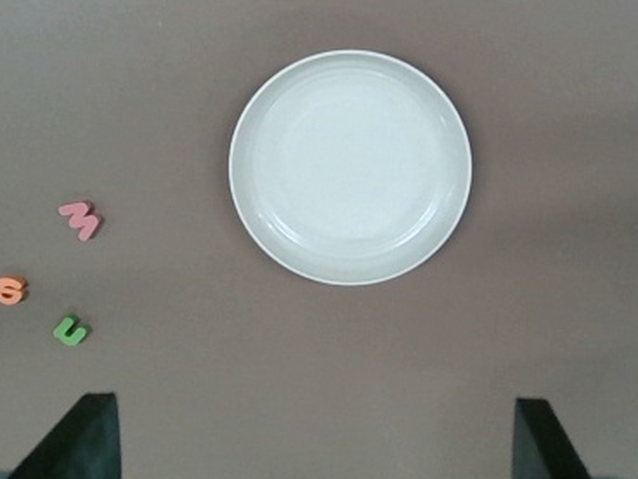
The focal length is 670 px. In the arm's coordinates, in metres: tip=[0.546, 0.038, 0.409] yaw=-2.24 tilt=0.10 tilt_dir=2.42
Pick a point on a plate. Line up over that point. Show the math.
Plate: at (349, 165)
Spot straight below the gripper: (351, 135)
Gap right in the image ≈ -0.002 m
Gap up in the image ≈ -0.025 m
Image right, in the arm's axes = (cos(yaw), sin(yaw)) = (cos(-2.24), sin(-2.24)) = (-0.620, -0.784)
Image up, in the arm's axes = (-sin(yaw), cos(yaw)) = (0.784, -0.620)
Move = gap right * image right + gap up * image up = -0.002 * (-0.620, -0.784) + (-0.025) * (0.784, -0.620) = (-0.018, 0.017) m
Goal = tip + move = (0.546, 0.038) + (-0.018, 0.017) = (0.528, 0.055) m
Length of the move = sqrt((-0.018)^2 + 0.017^2) = 0.025 m
Lined up before the move (within 0.02 m)? 0.025 >= 0.02, so no
